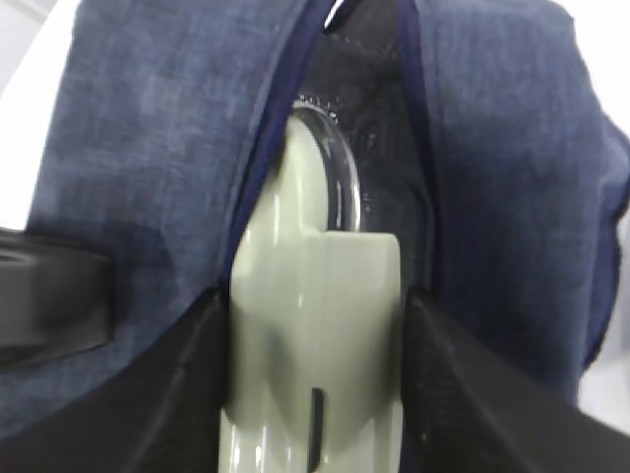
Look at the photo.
Q: Quick check: how far is the lunch box at (315, 325) from pixel (303, 299) (inches)? Reply in plain English.
A: Pixel (303, 299) lies at a distance from the lunch box at (315, 325) of about 0.2 inches.
Q: Let me know the depth of the lunch box at (315, 325). (in inches) Reply in plain English.
A: Measured from the camera, the lunch box at (315, 325) is 3.9 inches away.
Q: Give an estimate of the distance between pixel (148, 356) and pixel (209, 282). (in inches) Reply in plain English.
A: Pixel (209, 282) lies at a distance from pixel (148, 356) of about 1.7 inches.
Q: How much distance lies between pixel (223, 342) and pixel (355, 395), point to point (inches)? Reply in plain English.
A: The 3D distance between pixel (223, 342) and pixel (355, 395) comes to 1.2 inches.
Q: I need to know which is nearer the camera, pixel (232, 289) or pixel (535, 404). Reply in plain English.
A: Looking at pixel (232, 289) and pixel (535, 404), what sits nearer the lens is pixel (535, 404).
Q: Quick one: depth of pixel (303, 299) (inches)? Reply in plain English.
A: The estimated depth of pixel (303, 299) from the camera is 3.9 inches.
